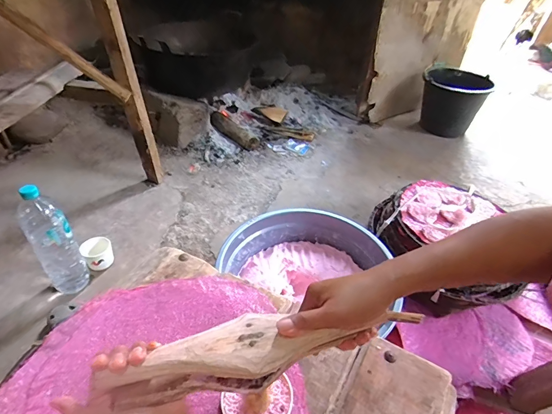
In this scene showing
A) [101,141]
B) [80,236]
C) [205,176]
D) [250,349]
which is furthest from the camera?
[101,141]

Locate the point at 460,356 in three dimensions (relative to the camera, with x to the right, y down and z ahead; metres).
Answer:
(0.426, 0.346, 0.817)

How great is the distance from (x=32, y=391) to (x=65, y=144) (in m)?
1.32

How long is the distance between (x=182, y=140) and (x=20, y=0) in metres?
0.82

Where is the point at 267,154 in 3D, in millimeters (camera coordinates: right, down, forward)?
(-40, -232, 1549)

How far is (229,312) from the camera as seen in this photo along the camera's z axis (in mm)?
535

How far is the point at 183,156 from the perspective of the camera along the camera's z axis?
4.879 ft

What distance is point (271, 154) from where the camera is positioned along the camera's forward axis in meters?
1.55

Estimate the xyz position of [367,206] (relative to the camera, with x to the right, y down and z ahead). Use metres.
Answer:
(0.318, -0.001, 1.234)

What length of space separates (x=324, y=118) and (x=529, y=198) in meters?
0.93

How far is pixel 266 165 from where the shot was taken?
148.6 cm

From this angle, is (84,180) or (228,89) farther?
(228,89)

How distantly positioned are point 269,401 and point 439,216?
0.77m

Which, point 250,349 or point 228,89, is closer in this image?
point 250,349

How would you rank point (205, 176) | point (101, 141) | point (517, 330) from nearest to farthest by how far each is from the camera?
point (517, 330) → point (205, 176) → point (101, 141)

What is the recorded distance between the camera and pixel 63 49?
1006 mm

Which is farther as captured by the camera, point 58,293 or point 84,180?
point 84,180

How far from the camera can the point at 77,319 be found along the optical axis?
0.50 m

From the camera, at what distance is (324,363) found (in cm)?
50.2

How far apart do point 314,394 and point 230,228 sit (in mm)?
752

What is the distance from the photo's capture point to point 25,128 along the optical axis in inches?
57.96

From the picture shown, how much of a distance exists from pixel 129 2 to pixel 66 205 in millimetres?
1337

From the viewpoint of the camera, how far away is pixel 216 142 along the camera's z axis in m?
1.55
